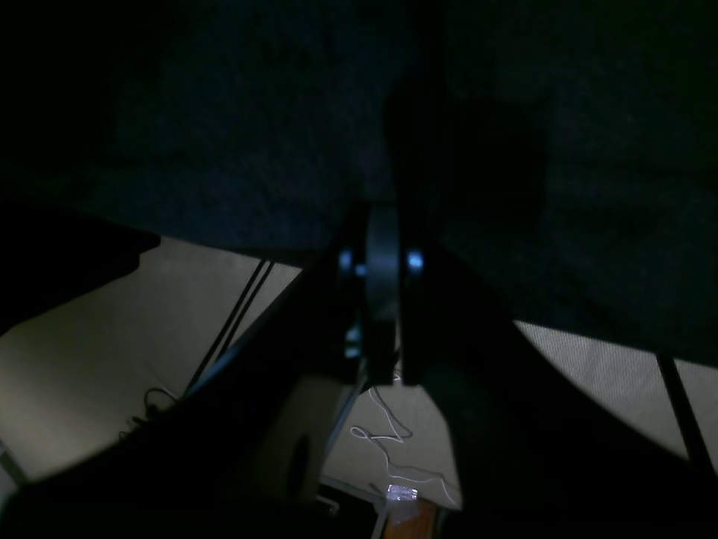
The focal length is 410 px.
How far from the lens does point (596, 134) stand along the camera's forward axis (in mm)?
95

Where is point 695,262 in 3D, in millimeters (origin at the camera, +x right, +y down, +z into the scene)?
(88, -2, 101)

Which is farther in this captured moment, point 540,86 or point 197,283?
point 197,283

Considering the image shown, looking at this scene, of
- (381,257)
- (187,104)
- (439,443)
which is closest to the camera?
(381,257)

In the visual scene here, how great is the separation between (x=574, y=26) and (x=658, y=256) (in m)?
0.06

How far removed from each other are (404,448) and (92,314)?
1338 millimetres

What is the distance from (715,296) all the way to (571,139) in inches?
2.34

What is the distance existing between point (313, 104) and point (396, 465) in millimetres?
1598

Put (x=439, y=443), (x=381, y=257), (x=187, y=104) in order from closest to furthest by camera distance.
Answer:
(x=381, y=257)
(x=187, y=104)
(x=439, y=443)

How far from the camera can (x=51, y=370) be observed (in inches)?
84.02

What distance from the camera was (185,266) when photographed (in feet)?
4.52

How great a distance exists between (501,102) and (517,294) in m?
0.06

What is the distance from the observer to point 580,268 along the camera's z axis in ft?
0.37

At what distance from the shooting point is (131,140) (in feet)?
0.48

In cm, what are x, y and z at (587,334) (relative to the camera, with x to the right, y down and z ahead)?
(7.1, 2.0, 12.3)

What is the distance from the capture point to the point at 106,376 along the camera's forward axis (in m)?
1.97

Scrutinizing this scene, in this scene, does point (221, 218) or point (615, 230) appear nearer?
point (615, 230)

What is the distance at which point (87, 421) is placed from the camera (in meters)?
2.31

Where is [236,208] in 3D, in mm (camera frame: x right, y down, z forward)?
(-42, -21, 144)

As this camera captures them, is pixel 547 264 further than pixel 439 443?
No

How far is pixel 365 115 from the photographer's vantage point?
0.368 ft

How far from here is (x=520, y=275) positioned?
0.396 feet

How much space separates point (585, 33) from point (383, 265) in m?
0.07
